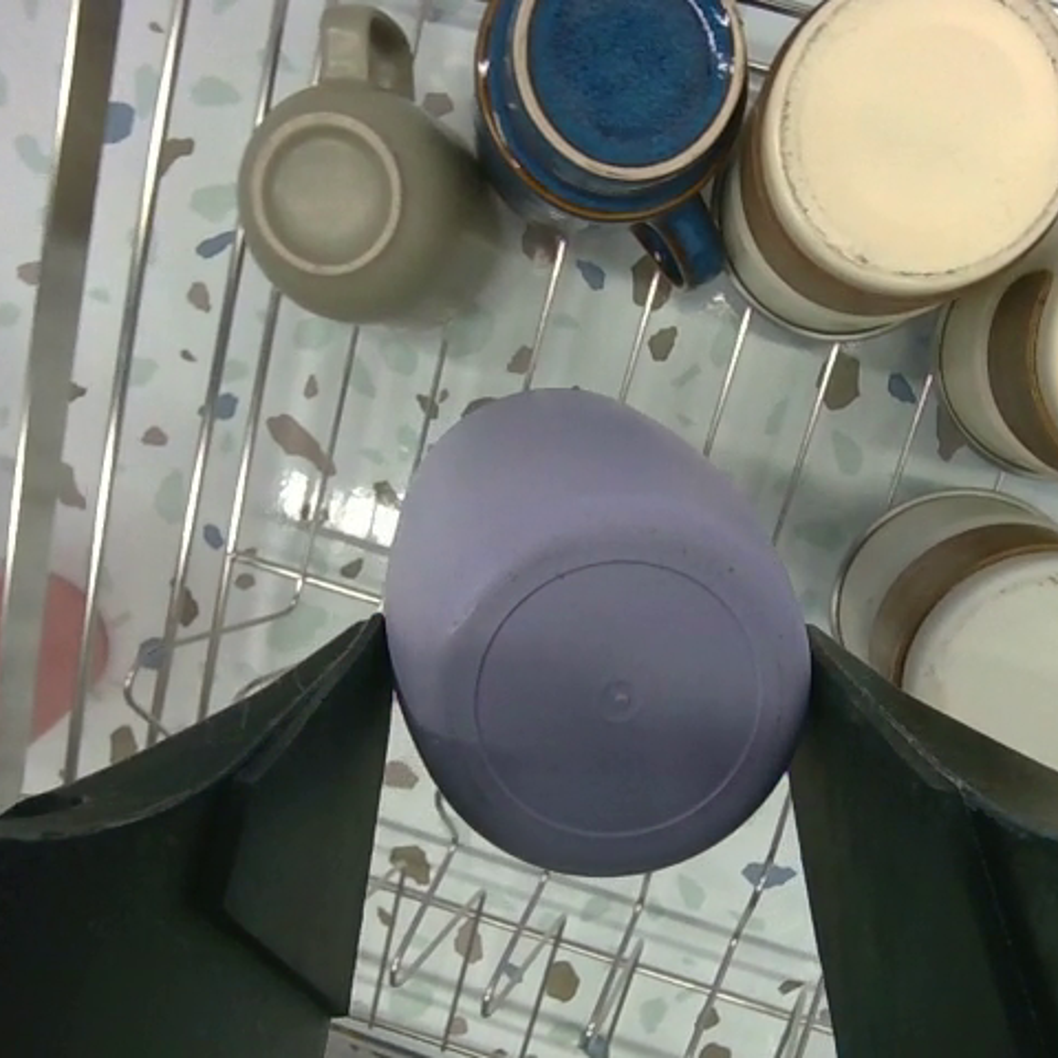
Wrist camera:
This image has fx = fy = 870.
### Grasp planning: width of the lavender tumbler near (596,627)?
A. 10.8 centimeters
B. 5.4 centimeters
B

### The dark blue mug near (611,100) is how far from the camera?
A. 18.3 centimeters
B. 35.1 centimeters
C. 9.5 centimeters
A

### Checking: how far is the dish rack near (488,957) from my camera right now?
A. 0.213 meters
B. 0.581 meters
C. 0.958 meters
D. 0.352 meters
D

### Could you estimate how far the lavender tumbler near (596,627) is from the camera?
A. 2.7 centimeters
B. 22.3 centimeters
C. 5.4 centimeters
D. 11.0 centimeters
D

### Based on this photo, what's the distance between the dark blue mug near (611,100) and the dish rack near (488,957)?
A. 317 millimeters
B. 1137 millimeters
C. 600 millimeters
A

